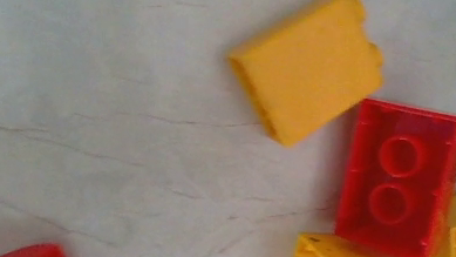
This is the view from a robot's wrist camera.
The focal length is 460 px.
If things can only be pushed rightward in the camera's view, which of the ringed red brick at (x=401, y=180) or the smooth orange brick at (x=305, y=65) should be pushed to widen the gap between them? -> the ringed red brick
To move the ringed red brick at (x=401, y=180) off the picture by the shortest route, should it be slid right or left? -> right
